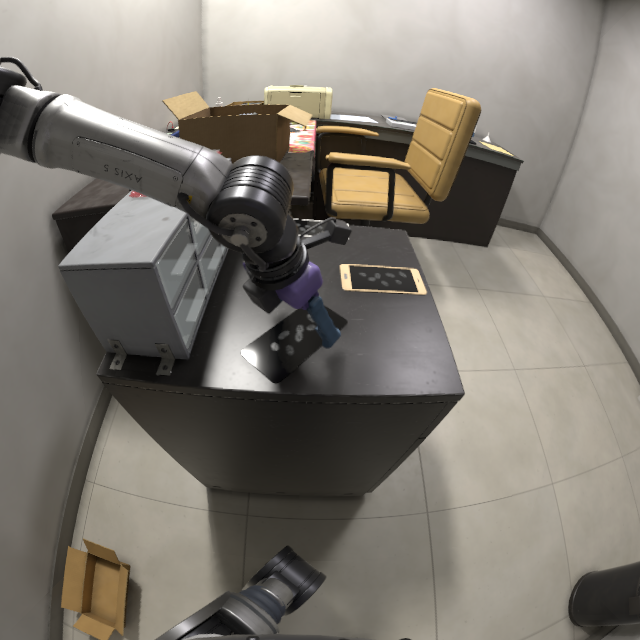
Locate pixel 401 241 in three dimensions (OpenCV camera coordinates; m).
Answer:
(0.185, -0.178, 0.663)

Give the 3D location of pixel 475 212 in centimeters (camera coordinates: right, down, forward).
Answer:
(109.7, -75.8, 188.2)

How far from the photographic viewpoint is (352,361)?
427 mm

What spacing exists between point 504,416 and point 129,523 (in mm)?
1518

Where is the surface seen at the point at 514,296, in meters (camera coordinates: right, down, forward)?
(1.252, -0.151, 1.697)

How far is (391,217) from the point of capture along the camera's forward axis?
48.81 inches

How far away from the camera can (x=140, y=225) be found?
1.110ft

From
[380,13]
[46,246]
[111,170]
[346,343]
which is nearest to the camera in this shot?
[111,170]

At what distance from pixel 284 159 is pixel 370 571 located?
4.372 feet

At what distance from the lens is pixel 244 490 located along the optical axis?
33.92 inches

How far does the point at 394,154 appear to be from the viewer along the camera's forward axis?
5.344ft

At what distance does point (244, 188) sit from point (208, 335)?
278mm

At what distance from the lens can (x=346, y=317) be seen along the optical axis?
485mm

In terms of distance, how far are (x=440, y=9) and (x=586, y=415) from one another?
103.21 inches

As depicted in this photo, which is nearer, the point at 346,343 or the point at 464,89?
the point at 346,343

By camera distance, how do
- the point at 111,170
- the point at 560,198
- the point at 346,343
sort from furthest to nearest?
the point at 560,198, the point at 346,343, the point at 111,170

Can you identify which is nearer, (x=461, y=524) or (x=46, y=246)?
(x=46, y=246)

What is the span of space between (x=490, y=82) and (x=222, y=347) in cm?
250.5

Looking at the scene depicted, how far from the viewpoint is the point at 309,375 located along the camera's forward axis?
406mm

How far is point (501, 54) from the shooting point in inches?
52.49

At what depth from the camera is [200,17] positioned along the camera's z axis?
3.954 ft

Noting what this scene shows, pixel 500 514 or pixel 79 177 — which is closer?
pixel 79 177

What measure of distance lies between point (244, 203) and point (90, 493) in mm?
1199
